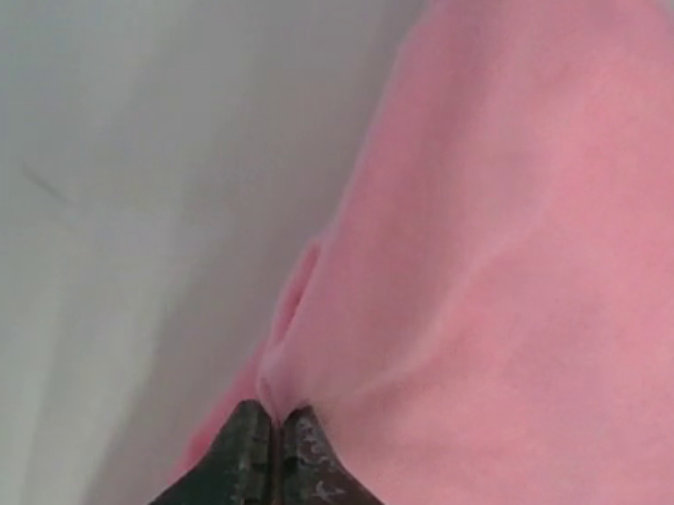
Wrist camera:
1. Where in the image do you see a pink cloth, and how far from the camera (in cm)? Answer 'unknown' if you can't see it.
(633,293), 17.6 cm
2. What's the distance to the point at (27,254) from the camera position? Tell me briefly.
The point at (27,254) has a depth from the camera of 18.6 cm.
